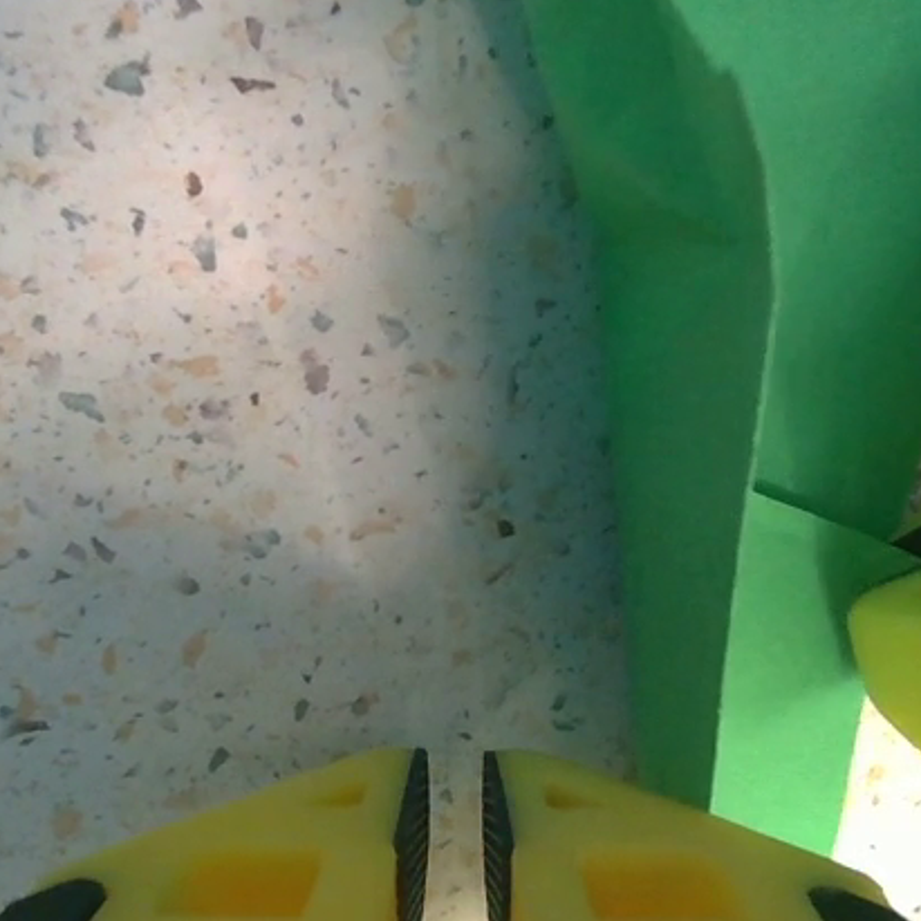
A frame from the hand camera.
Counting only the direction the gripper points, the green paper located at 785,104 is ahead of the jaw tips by 2 in.
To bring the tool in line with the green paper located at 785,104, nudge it right.
